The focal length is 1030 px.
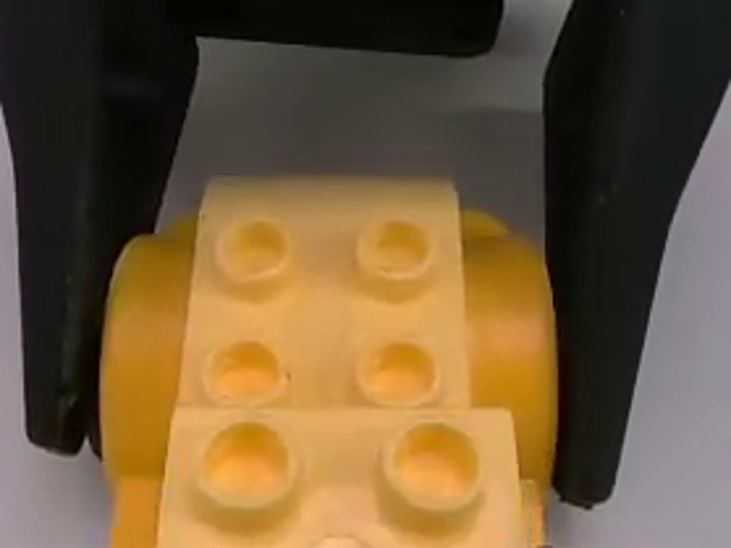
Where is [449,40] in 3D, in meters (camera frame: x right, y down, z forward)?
(0.013, -0.036, 0.159)

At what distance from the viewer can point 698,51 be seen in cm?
11.4

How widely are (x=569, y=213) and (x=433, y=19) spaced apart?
46mm

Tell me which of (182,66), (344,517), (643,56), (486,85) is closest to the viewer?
(344,517)

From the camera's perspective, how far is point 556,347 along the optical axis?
0.125 m

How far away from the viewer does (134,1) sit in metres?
0.130

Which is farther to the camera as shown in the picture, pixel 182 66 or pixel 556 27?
pixel 556 27

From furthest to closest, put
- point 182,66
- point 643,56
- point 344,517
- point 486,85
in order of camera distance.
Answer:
point 486,85 → point 182,66 → point 643,56 → point 344,517

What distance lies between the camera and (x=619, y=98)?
116 millimetres

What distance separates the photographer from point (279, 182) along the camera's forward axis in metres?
0.128

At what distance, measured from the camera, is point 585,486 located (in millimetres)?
124

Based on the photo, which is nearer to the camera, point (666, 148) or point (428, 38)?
point (666, 148)

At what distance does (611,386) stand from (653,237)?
0.060 ft

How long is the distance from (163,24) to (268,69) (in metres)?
0.049

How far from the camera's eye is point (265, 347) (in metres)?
0.111

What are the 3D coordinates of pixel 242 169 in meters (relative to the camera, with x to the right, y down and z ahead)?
(-0.021, -0.018, 0.178)

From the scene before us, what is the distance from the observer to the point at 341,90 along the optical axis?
189 mm

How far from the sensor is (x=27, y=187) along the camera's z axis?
0.123 m

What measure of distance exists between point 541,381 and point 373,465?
0.031 metres

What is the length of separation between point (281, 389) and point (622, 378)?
0.042m

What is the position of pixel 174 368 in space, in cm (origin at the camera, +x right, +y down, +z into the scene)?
(-2.2, 1.1, 11.9)

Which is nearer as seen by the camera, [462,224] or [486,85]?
[462,224]
